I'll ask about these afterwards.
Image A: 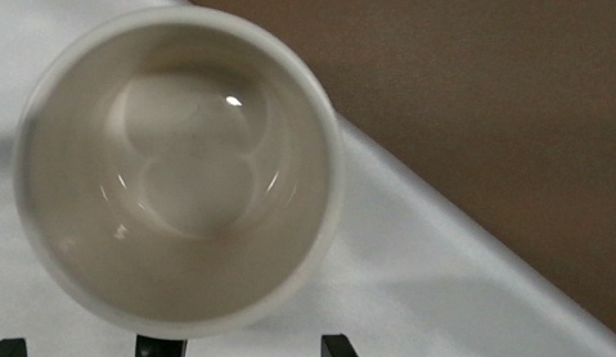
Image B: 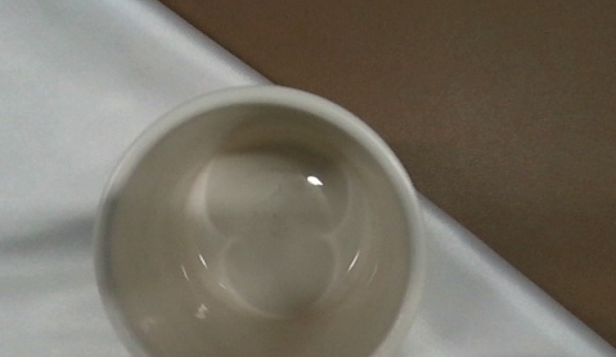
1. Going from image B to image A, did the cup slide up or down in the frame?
Up
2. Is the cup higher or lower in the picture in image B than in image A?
Lower
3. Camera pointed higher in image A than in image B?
No
